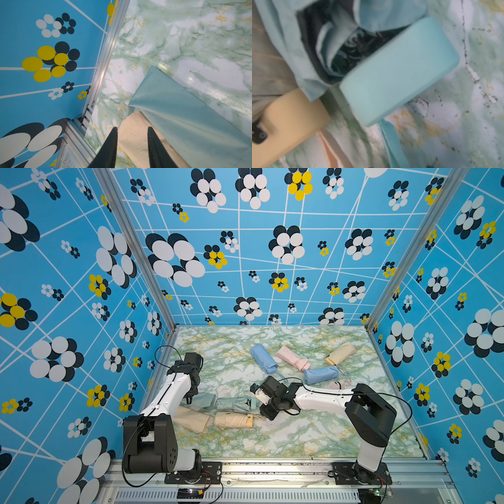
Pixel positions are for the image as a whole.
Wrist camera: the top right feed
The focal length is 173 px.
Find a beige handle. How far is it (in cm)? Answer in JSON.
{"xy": [274, 131], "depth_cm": 8.2}
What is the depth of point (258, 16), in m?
0.09
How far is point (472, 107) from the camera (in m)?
0.10
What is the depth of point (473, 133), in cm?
10.2
